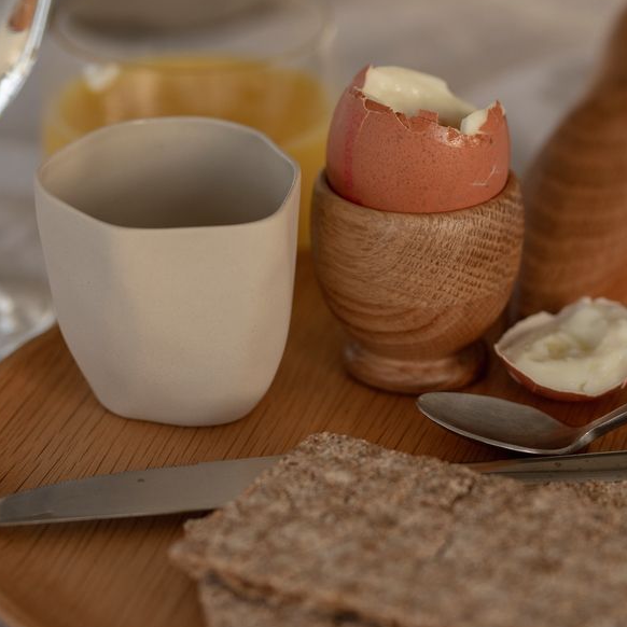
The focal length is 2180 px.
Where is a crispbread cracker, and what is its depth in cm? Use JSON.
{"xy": [493, 563], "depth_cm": 43.3}
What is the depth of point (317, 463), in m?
0.459
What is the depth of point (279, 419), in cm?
50.8
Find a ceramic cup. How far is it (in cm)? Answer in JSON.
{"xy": [172, 264], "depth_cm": 47.8}
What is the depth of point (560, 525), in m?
0.443
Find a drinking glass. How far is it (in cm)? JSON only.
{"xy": [195, 59], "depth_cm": 62.3}
